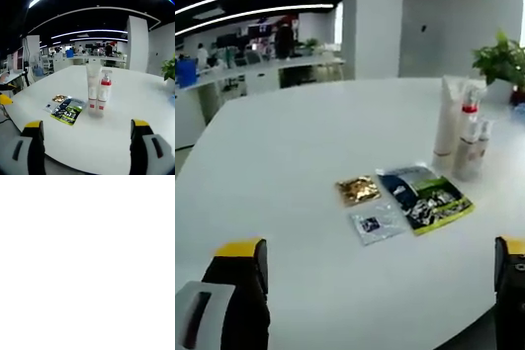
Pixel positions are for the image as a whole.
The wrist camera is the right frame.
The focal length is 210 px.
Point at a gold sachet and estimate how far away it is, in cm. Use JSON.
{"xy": [359, 191], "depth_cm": 35.1}
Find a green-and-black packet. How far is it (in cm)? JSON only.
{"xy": [428, 198], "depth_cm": 33.2}
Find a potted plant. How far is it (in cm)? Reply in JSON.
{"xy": [504, 61], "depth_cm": 82.0}
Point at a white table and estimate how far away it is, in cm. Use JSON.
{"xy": [286, 155], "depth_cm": 44.2}
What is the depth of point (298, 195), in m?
0.334
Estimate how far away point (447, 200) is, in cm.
33.1
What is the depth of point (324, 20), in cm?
485.7
